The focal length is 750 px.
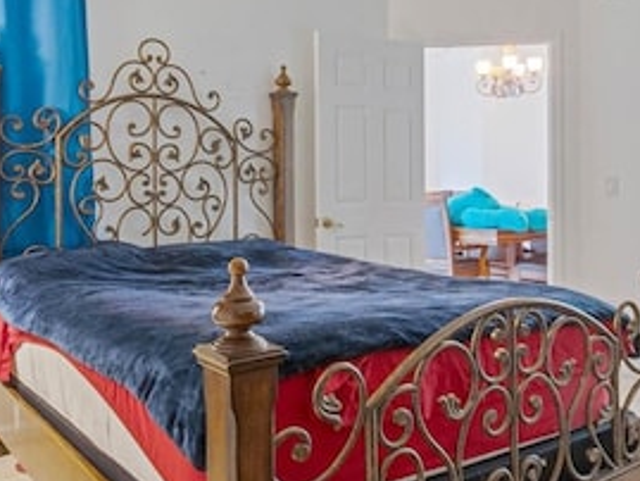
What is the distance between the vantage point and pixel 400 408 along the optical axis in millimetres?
1744

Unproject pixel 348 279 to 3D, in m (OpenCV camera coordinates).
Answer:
(0.10, 0.14, 2.82)

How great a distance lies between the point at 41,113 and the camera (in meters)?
3.30

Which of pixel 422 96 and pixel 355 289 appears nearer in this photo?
pixel 355 289

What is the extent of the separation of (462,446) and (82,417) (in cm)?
104

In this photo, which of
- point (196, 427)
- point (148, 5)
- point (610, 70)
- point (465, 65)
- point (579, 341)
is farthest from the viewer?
point (465, 65)

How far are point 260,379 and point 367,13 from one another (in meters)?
3.53

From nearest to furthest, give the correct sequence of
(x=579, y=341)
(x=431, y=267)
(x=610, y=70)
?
(x=579, y=341) → (x=610, y=70) → (x=431, y=267)

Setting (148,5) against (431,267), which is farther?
(431,267)

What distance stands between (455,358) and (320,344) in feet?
1.27

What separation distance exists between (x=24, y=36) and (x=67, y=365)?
5.61 ft

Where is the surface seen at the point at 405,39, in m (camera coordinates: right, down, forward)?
(0.53, -1.26, 4.60)

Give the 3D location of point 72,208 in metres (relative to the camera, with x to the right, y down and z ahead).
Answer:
(-1.13, -0.15, 3.41)

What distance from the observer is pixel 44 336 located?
2343mm

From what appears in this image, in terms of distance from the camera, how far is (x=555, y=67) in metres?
4.54

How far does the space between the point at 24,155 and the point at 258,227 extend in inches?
51.2

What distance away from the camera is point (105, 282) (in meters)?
2.74

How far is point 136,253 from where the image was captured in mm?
3209

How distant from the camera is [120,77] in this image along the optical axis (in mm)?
3568

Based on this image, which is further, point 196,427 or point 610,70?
point 610,70

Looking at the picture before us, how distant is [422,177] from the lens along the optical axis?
4571mm

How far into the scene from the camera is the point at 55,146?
3329mm

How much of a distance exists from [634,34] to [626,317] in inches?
99.6
